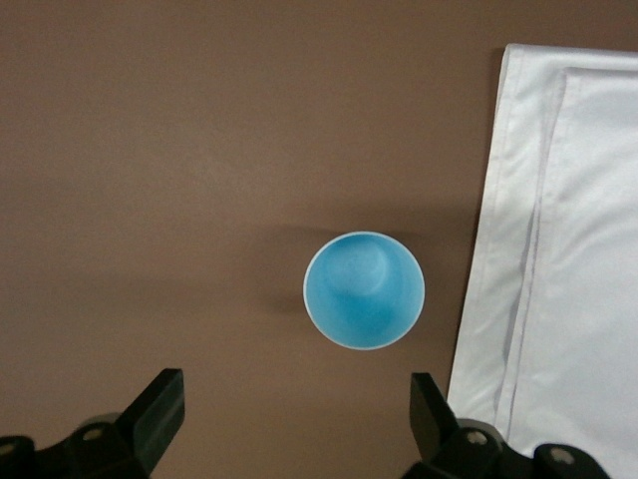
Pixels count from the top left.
[request] the camera and the cup at (364, 289) more than 200 mm apart?
[reply] Yes
[request] the camera and the point at (221, 129) more than 200 mm apart?
[reply] Yes
[request] the camera and the point at (285, 446) more than 800 mm apart?
[reply] No
[request] the camera and the point at (489, 454) more than 60 mm apart?
[reply] Yes
[request] the camera and the point at (500, 430) more than 700 mm apart?
[reply] No
[request] the camera and the point at (343, 83) more than 500 mm apart?
[reply] No
[request] How far does the point at (39, 230) lie from the point of view of this shot? Roughly is fine.
[reply] 328 mm
[request] From the viewpoint of this shot, is the point at (527, 234) under 200 mm away?
[reply] No
